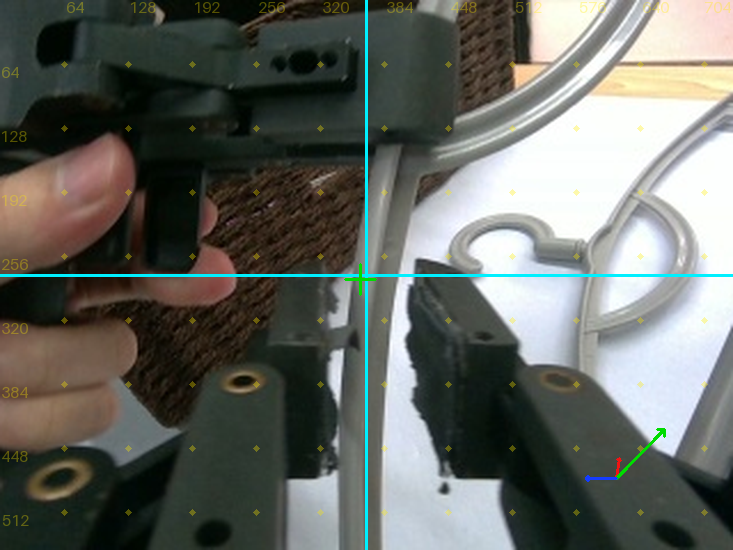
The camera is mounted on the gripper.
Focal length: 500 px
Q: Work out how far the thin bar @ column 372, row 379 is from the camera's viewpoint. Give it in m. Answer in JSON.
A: {"value_m": 0.107}
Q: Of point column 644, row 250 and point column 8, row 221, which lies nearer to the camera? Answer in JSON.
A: {"value": "point column 8, row 221"}
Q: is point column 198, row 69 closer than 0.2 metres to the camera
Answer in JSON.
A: {"value": true}
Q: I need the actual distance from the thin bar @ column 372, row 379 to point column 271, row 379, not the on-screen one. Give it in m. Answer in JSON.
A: {"value_m": 0.042}
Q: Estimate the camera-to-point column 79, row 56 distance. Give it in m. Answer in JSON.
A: {"value_m": 0.084}
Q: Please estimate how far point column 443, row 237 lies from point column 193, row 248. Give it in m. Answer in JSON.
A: {"value_m": 0.240}
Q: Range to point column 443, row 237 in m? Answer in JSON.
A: {"value_m": 0.354}
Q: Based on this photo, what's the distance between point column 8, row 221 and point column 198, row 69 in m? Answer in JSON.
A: {"value_m": 0.052}
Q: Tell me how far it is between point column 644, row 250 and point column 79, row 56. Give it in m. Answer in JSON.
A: {"value_m": 0.298}
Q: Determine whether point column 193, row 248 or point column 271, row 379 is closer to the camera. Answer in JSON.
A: {"value": "point column 271, row 379"}
